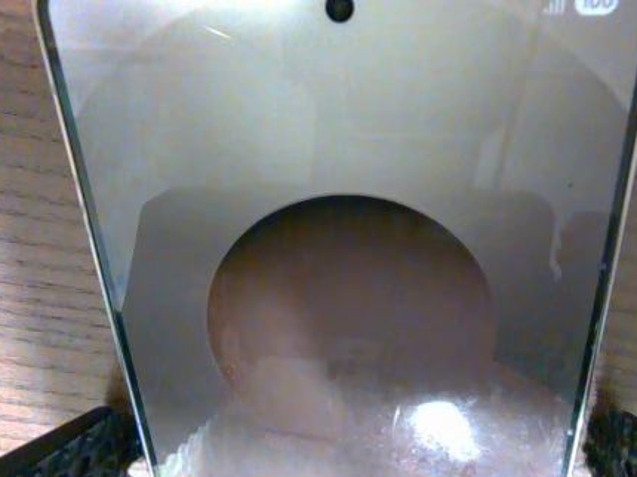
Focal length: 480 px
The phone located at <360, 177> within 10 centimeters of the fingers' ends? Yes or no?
Yes.

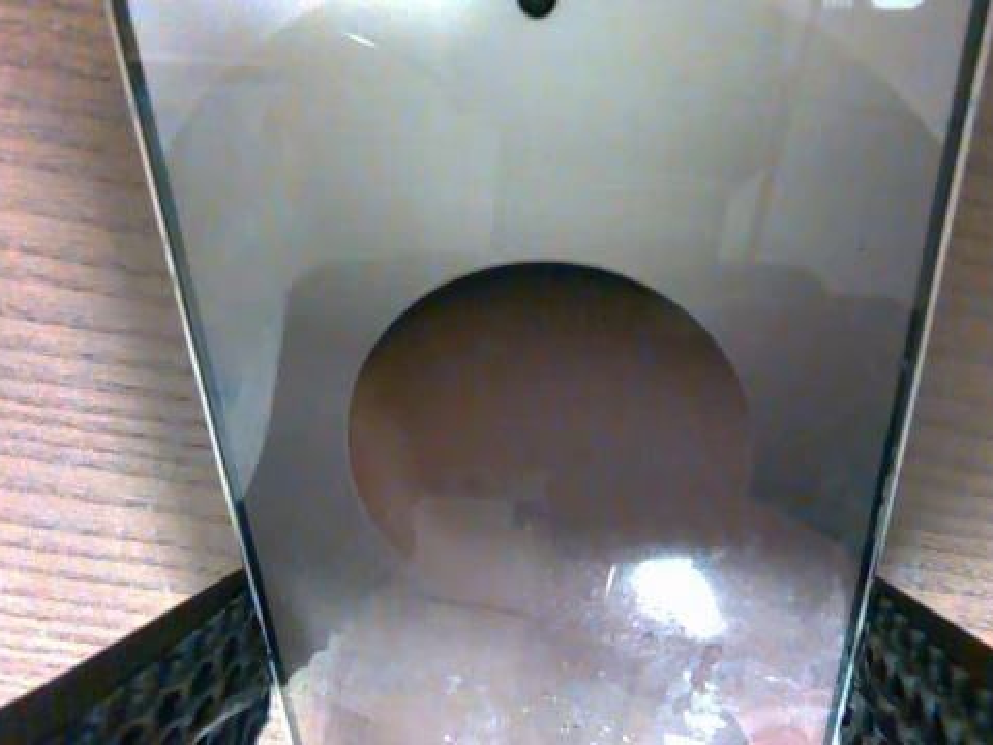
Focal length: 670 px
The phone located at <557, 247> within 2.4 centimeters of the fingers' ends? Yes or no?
No.

